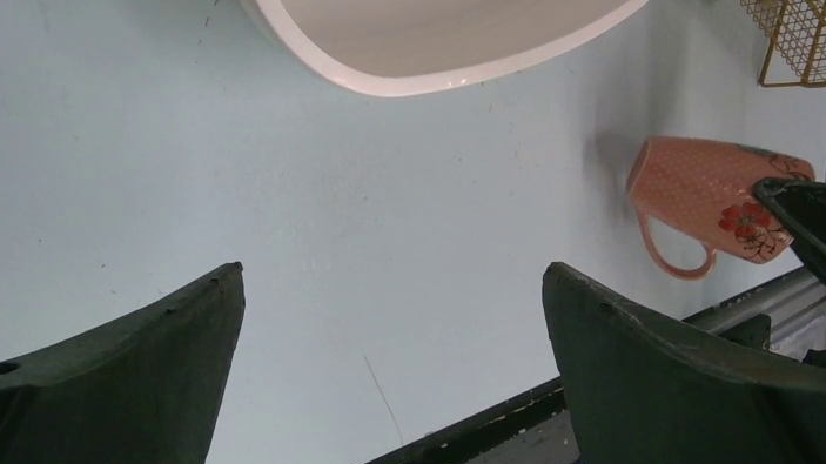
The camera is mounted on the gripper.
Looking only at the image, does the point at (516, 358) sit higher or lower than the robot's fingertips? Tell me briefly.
In the image, the point at (516, 358) appears lower than the robot's fingertips.
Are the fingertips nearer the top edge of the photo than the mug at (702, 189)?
No.
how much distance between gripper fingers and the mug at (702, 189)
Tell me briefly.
About 30.2 cm.
